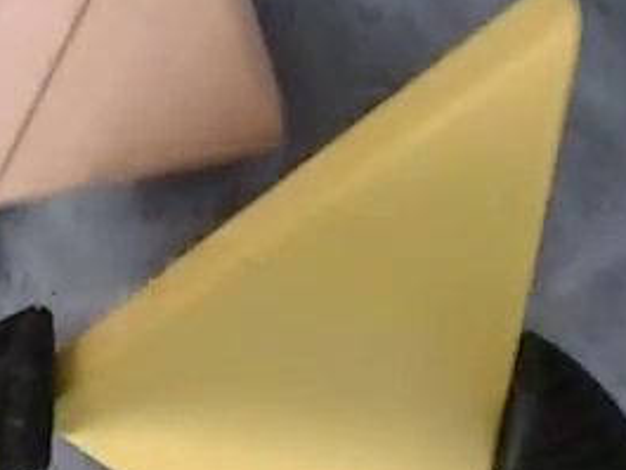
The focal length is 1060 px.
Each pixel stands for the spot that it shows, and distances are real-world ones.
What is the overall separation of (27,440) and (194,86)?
0.041m

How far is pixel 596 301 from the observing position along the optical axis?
5.44 inches

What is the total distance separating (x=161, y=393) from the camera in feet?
0.378

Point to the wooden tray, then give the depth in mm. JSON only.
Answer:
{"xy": [43, 15], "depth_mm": 103}

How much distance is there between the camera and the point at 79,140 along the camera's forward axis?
113 mm

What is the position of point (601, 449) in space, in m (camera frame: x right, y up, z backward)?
(0.027, -0.020, -0.106)

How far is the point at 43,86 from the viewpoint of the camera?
4.25 inches

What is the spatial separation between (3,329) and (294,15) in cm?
4.7

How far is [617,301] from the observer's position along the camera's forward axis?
0.453ft

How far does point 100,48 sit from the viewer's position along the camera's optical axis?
0.106 metres

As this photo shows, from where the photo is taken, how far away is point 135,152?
0.113 meters

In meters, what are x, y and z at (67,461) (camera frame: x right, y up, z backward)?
(-0.036, -0.033, -0.155)

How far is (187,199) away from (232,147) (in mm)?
17

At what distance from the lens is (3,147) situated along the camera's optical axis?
0.368 feet

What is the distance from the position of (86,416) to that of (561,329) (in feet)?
0.202

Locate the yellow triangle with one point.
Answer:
(379, 253)
